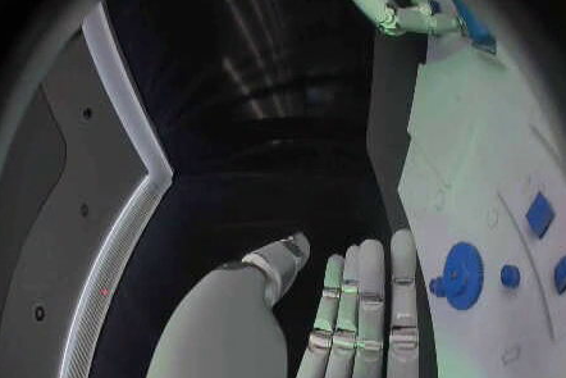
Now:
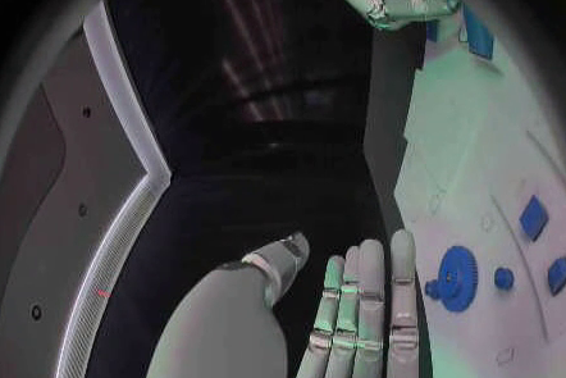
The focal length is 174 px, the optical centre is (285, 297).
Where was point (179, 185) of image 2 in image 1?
[181, 184]
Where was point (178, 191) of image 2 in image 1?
[180, 191]
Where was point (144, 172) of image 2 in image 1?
[145, 172]
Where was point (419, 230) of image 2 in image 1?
[424, 226]
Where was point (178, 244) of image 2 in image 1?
[180, 243]
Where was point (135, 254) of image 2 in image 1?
[136, 254]
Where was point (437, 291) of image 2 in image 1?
[442, 288]
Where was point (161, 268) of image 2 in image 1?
[163, 268]
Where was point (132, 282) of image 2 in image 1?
[134, 282]
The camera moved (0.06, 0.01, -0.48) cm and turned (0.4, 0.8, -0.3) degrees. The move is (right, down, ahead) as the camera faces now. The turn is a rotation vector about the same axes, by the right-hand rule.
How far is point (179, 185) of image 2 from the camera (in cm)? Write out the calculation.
Same point in image 1: (181, 184)
Lens distortion: too large to triangulate
Estimated depth: about 114.7 cm
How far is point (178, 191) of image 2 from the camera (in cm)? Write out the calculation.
Same point in image 1: (180, 191)
Lens distortion: too large to triangulate
Estimated depth: about 110.6 cm
